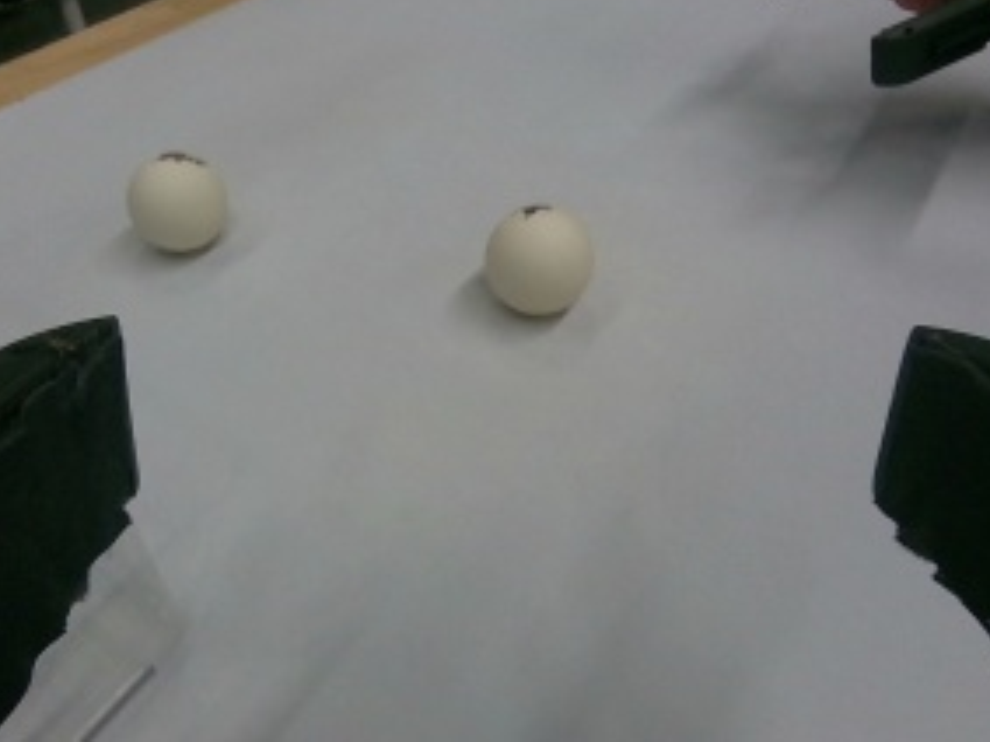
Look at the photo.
**gripper aperture needed for the white ping-pong ball at x=540, y=250 in mm? Leave out the unit.**
38

**Please tell me the depth of the white ping-pong ball at x=540, y=250 as seen from the camera. Use mm. Leave out the unit.**
264

